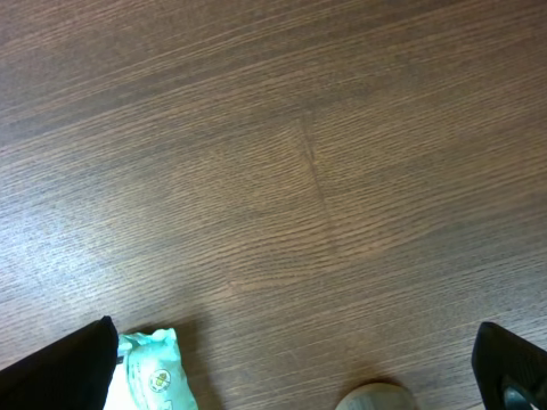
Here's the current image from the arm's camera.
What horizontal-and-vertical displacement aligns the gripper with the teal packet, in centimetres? 8.0 cm left / 11.9 cm down
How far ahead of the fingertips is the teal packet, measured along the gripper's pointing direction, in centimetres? 7.8 cm
